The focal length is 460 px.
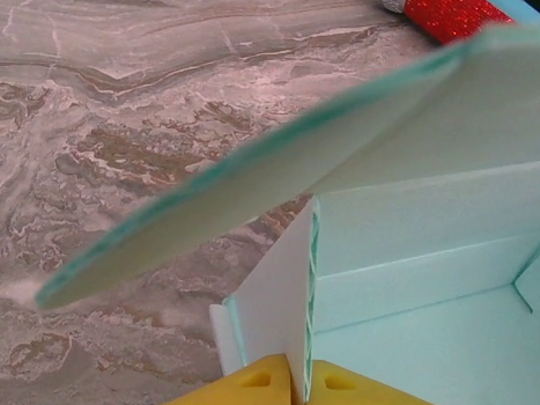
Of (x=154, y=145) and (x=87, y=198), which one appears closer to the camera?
(x=87, y=198)

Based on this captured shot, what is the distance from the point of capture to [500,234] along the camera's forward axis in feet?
0.577

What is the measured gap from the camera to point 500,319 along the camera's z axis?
20.7cm

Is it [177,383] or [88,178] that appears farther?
[88,178]

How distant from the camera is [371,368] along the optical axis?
7.40 inches

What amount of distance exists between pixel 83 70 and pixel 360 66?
17.8 cm

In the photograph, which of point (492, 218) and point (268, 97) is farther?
point (268, 97)

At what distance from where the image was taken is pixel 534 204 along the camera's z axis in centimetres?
15.0

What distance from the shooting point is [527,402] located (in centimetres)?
18.6

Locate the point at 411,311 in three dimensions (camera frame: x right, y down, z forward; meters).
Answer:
(0.065, 0.050, 0.205)

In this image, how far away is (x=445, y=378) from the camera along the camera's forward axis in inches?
7.41

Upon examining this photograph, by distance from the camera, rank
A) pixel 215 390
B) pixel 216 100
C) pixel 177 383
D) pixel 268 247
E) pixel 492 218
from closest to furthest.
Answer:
pixel 215 390 < pixel 492 218 < pixel 177 383 < pixel 268 247 < pixel 216 100

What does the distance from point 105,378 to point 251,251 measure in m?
0.081

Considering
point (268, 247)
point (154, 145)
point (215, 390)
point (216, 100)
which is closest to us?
point (215, 390)

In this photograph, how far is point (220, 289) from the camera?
7.93 inches

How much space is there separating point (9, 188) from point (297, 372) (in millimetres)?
194

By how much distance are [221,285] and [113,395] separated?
61mm

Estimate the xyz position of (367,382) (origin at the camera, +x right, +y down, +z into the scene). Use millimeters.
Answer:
(17, 31, 77)

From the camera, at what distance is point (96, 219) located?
0.216 m

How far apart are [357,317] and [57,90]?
0.678ft

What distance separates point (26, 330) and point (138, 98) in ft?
0.465

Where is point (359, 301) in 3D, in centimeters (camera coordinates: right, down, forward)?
(3.7, 4.1, 18.4)

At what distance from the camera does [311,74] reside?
0.302 meters
